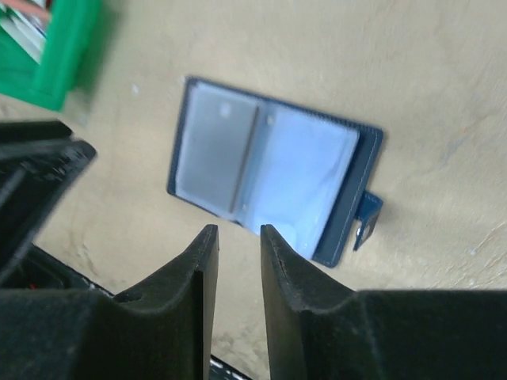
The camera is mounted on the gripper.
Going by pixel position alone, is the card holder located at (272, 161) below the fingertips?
no
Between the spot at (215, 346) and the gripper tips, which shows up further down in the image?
the spot at (215, 346)
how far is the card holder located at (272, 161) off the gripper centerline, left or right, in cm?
2.3 centimeters right
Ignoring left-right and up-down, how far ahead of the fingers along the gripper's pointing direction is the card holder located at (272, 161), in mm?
93 millimeters
